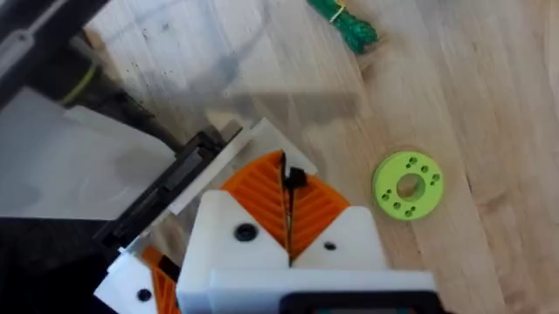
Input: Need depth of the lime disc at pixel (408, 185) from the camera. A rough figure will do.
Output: approx. 17 inches
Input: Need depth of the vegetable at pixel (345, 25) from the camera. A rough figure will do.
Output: approx. 14 inches
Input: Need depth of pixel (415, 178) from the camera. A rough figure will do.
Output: approx. 16 inches
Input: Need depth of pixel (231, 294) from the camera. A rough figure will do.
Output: approx. 4 inches
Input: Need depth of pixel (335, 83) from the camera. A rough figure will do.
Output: approx. 16 inches
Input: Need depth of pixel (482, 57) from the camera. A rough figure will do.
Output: approx. 16 inches
